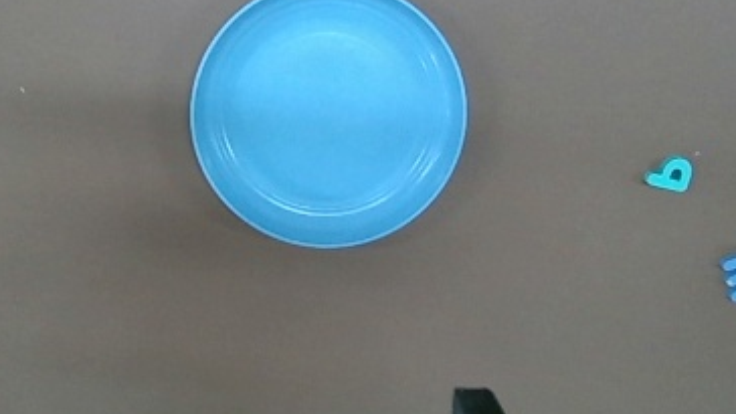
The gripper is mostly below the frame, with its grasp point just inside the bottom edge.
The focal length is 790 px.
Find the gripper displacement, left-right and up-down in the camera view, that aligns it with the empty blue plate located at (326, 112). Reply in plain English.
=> The sideways and vertical offset from the gripper's axis to the empty blue plate located at (326, 112) is 4.9 cm to the right and 2.4 cm up.
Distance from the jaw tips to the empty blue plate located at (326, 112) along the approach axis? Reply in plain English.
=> The empty blue plate located at (326, 112) lies ahead of the gripper tips, along the gripper axis, by 41.5 cm.
